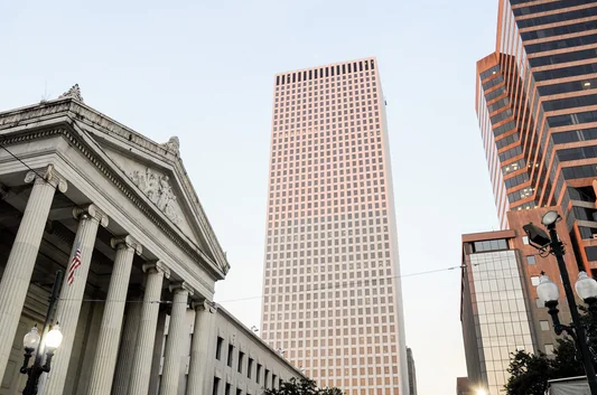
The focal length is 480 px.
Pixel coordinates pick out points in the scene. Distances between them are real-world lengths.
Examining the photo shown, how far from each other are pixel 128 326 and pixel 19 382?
7947mm

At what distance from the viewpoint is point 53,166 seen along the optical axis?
23.6 m

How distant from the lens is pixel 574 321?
1187 centimetres

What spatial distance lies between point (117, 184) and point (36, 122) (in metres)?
5.68

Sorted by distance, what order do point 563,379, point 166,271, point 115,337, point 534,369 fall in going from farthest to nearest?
point 534,369, point 166,271, point 115,337, point 563,379

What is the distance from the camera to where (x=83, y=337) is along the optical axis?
34.7 m

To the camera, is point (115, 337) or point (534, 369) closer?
point (115, 337)

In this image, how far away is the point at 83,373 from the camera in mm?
33565

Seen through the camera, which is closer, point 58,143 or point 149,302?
point 58,143

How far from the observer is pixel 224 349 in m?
51.2

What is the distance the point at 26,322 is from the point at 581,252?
78802 mm

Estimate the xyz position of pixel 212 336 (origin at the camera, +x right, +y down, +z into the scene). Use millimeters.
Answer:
(-8701, 13988, 48607)

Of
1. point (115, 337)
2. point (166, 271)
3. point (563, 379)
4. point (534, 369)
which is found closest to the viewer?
point (563, 379)

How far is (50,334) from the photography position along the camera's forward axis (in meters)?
14.6

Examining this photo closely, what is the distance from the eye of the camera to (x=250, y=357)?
58.2 m

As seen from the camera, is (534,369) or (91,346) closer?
(91,346)

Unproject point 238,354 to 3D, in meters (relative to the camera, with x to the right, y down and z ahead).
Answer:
(-6.86, 17.73, 54.62)

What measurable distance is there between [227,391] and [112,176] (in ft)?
107

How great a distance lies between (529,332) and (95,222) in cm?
7512

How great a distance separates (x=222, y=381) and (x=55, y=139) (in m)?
34.2

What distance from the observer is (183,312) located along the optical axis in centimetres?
3534

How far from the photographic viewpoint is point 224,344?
51.3m

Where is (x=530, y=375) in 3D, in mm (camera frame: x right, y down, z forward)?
(19508, 14999, 41076)
